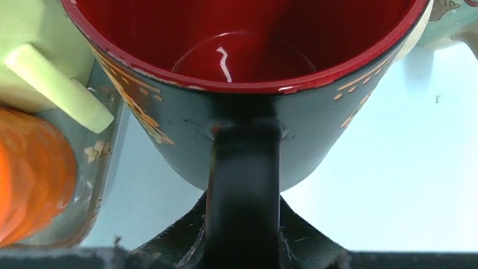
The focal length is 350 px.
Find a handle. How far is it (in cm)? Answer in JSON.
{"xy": [242, 230], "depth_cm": 8.1}
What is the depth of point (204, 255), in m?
0.076
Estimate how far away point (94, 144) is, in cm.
24.3
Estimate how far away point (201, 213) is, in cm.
10.4
